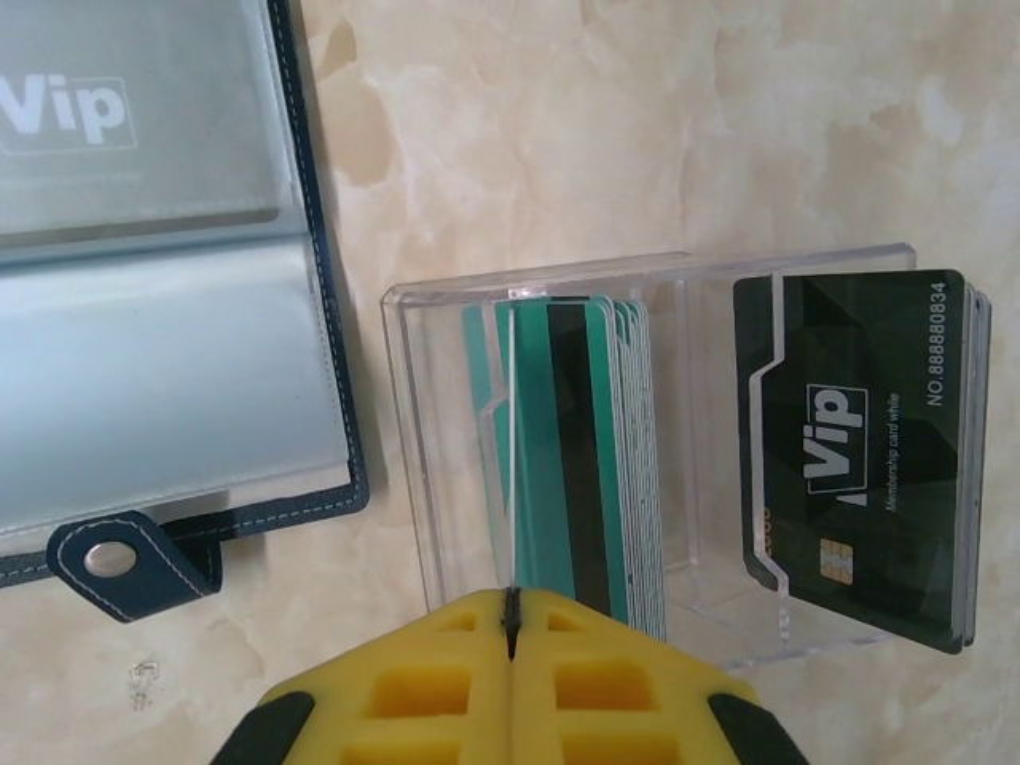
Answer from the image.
approx. length of the dark Vip card at (855, 370)	8.8 cm
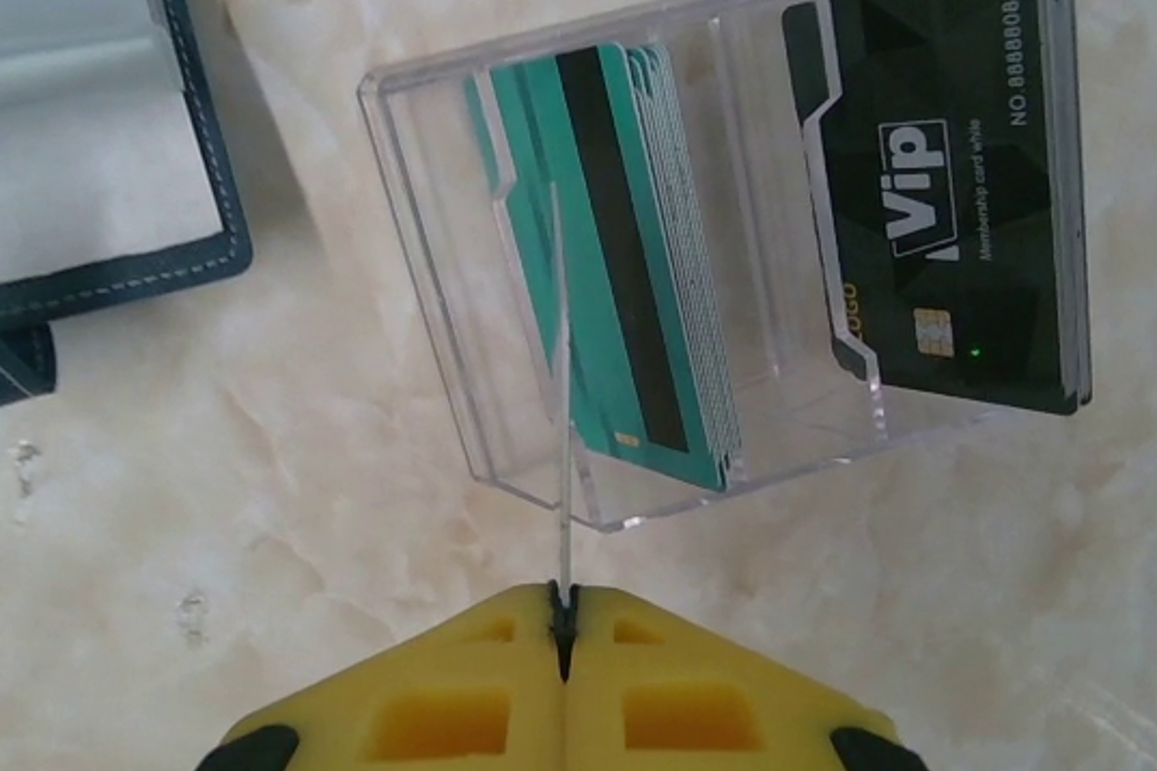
approx. length of the teal-green credit card at (593, 113)	9.2 cm
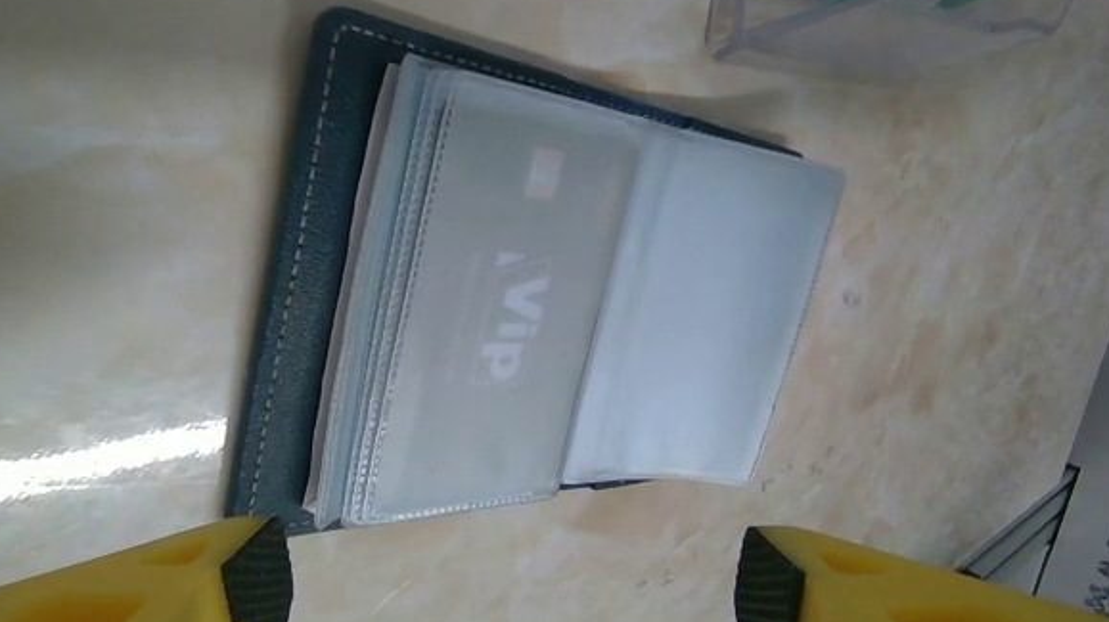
approx. length of the grey credit card	9.3 cm
